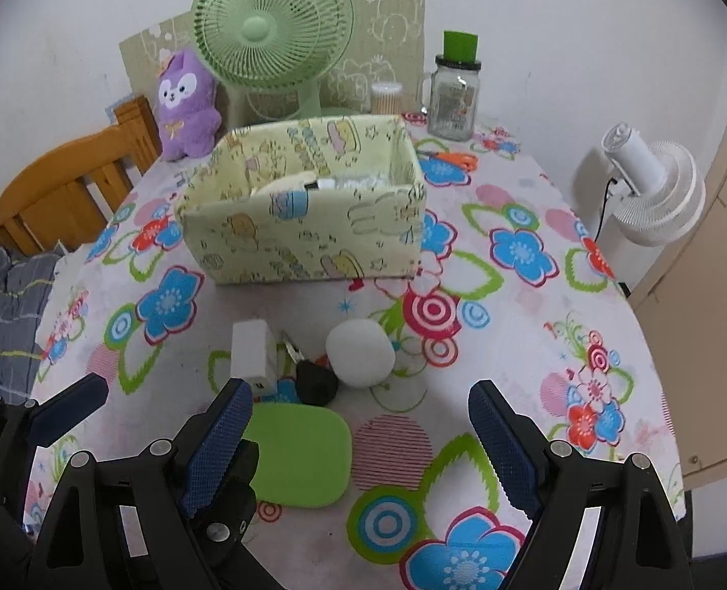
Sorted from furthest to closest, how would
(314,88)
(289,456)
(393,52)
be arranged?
(393,52), (314,88), (289,456)

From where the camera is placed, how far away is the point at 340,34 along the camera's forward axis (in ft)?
0.888

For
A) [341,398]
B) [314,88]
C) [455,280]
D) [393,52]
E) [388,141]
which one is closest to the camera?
[341,398]

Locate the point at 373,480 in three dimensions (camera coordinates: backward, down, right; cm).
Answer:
(-18.1, 12.3, 0.7)

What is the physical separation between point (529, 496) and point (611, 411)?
0.718ft

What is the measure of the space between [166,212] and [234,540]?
439 mm

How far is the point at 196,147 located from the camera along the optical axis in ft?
1.496

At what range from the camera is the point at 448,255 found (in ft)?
0.977

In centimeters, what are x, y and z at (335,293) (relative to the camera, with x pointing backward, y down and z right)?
(-27.5, -0.1, -2.5)

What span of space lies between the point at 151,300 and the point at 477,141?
0.526 m

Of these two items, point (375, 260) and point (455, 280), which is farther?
point (455, 280)

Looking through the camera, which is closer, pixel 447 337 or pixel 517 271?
pixel 447 337

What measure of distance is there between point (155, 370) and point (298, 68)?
1.212 ft

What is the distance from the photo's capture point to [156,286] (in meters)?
0.290

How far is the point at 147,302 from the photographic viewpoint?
0.277 m

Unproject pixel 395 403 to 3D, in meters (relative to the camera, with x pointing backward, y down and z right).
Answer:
(-0.215, 0.077, 0.023)

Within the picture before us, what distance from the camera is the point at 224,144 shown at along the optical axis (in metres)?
0.282

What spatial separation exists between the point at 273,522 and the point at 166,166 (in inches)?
23.32

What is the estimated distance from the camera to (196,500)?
0.060 m

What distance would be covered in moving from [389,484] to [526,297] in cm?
20.2

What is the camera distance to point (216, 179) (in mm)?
266

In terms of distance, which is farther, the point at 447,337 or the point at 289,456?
the point at 447,337

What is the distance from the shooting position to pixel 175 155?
466mm
